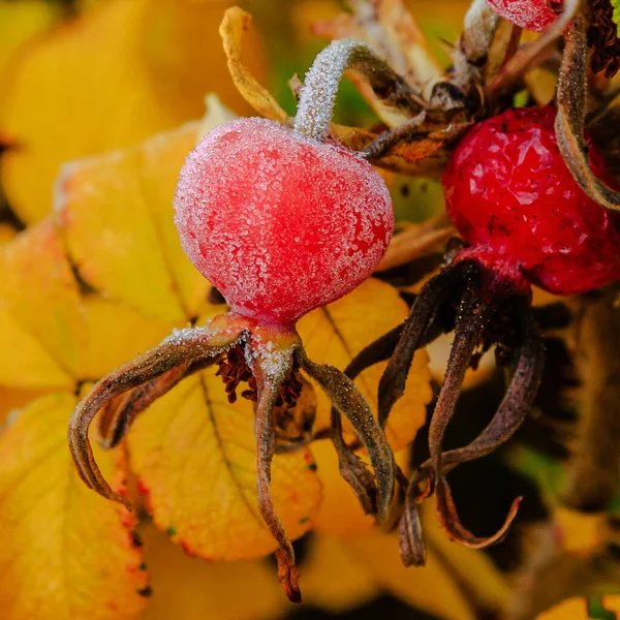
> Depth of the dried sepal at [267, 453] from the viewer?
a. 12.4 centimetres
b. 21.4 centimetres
a
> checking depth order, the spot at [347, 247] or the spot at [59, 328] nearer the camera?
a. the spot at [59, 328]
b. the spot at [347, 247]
b
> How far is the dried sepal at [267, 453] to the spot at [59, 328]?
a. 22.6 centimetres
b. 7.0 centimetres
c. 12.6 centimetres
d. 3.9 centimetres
b
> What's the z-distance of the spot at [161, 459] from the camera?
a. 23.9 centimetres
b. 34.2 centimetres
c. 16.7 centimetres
c
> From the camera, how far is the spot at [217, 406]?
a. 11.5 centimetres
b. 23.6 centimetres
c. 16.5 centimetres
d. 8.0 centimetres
c
